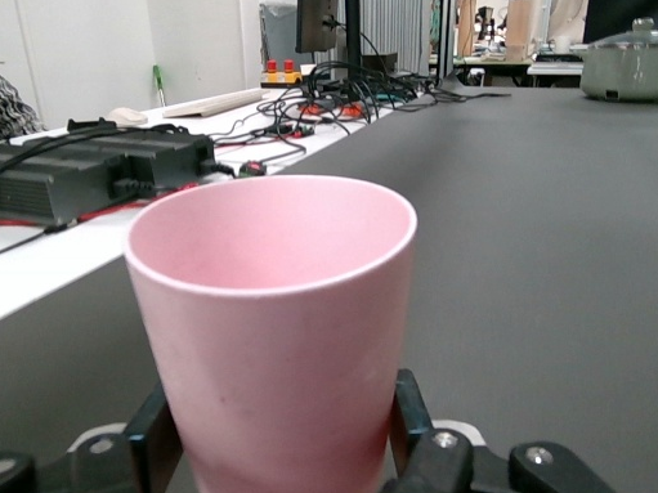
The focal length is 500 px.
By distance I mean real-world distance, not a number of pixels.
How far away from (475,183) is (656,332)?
33.7cm

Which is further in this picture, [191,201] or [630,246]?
[630,246]

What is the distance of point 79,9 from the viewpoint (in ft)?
7.476

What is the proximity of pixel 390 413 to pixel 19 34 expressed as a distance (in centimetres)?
249.9

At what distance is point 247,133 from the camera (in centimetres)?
98.3

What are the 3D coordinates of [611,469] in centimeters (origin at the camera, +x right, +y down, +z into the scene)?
(12.1, 9.5, 21.8)

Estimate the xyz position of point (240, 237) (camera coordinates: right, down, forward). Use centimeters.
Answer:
(-2.7, -0.3, 15.0)

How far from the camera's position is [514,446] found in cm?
23.1

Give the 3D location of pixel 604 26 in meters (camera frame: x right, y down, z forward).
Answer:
(1.496, -1.196, 2.665)

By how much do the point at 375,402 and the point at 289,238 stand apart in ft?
0.191

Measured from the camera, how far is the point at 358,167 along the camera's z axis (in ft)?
2.314

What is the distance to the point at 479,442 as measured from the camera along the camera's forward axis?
4.99 inches

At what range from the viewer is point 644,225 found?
0.475 m

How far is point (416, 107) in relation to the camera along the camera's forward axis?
1234 mm

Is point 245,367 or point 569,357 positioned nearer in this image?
point 245,367

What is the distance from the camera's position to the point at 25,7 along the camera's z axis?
2039 mm

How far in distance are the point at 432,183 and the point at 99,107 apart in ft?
7.596

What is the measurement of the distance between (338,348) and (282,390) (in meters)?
0.014

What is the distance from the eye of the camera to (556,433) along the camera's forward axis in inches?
9.33

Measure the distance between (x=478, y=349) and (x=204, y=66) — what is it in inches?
106.45

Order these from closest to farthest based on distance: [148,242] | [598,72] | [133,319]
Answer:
[148,242] → [133,319] → [598,72]

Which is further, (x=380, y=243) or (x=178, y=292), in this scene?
(x=380, y=243)

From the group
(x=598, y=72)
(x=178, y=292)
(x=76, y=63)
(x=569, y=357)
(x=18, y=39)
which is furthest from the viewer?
(x=76, y=63)
